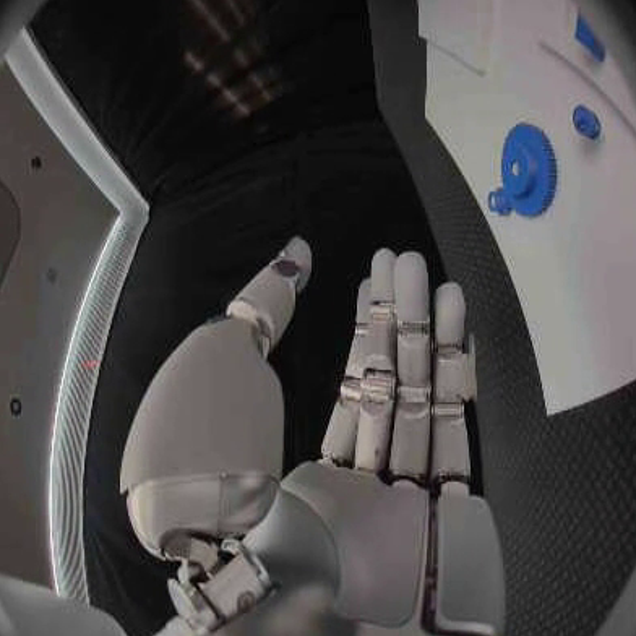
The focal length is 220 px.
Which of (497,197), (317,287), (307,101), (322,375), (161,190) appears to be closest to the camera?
(497,197)

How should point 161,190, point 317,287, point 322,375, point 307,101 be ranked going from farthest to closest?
1. point 161,190
2. point 307,101
3. point 317,287
4. point 322,375

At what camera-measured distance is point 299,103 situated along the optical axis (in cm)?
102.7

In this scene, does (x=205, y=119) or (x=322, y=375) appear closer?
(x=322, y=375)

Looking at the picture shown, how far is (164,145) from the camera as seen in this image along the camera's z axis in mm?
1112

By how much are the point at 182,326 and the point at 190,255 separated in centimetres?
34.7

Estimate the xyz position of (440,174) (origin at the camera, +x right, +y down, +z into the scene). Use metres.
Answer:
(0.198, -0.189, 0.306)

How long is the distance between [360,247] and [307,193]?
0.373m

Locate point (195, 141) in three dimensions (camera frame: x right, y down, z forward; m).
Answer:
(-0.769, -0.917, 1.143)

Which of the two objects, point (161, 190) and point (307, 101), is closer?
point (307, 101)

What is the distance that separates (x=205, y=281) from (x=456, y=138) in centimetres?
107.6

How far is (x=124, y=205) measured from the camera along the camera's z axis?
126.9 centimetres

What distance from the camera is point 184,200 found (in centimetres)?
132.1

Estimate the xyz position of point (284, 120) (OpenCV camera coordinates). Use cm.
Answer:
(-18.5, -91.8, 110.7)

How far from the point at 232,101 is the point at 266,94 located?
0.194 m

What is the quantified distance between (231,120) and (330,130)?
0.579 metres

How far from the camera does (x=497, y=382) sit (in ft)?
0.715

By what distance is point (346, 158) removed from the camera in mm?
1026

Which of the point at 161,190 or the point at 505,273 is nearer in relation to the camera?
the point at 505,273

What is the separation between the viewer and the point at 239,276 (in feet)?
3.152

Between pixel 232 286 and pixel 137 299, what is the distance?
827 mm

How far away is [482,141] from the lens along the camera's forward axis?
0.179 metres

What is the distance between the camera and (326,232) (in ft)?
2.988
